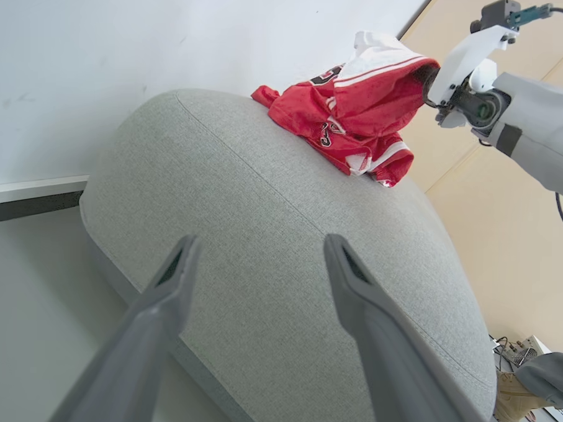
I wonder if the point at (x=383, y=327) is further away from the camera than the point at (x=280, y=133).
no

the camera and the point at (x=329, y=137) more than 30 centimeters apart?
yes

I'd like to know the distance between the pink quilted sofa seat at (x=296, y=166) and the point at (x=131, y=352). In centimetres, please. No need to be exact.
not found

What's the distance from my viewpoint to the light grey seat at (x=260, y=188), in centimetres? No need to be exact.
33 centimeters

